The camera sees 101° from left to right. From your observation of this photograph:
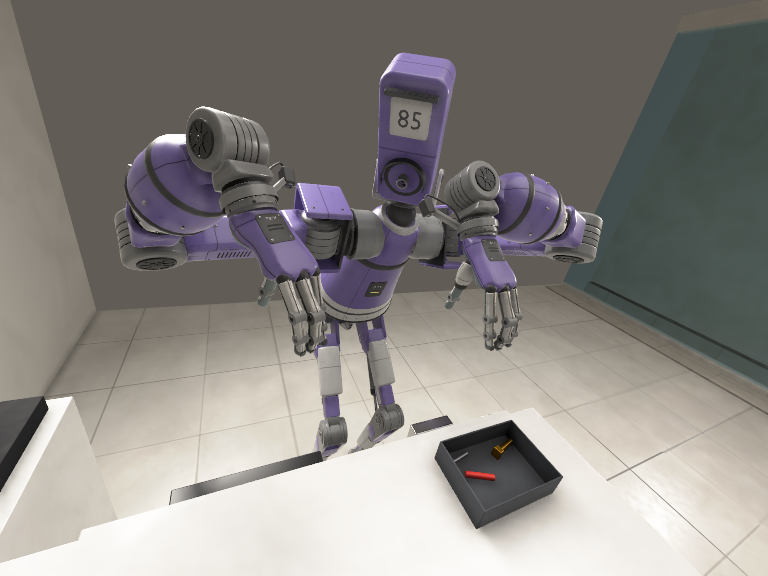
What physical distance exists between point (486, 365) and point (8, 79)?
2.890 m

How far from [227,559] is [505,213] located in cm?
61.9

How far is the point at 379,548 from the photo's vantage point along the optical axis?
16.79 inches

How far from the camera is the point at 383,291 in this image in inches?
37.46

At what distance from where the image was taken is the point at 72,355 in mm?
1714

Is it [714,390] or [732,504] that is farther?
[714,390]

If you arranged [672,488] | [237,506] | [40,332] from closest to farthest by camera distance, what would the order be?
[237,506]
[40,332]
[672,488]

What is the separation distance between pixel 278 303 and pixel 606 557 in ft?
7.836

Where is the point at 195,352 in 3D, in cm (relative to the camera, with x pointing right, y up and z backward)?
(-113.1, -38.7, -188.7)

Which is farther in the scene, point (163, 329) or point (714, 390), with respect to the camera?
point (714, 390)

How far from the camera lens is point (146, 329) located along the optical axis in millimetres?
1997

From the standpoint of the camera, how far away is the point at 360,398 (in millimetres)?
1777

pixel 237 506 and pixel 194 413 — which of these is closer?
pixel 237 506

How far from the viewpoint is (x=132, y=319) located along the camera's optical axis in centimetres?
206.1

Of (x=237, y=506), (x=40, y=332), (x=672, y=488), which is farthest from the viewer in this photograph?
(x=672, y=488)

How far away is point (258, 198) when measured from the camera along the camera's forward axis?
1.159 ft

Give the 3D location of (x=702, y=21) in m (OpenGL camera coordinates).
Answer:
(2.705, 2.263, -2.670)

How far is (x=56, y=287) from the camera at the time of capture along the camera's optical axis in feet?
5.338

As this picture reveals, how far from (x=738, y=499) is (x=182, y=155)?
266.7 cm

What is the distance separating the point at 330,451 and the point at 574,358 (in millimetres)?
2228

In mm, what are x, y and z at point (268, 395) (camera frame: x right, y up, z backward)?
(-621, -578, -1690)

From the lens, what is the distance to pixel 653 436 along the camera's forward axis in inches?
74.30

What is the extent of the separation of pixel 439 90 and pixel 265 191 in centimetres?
34.5
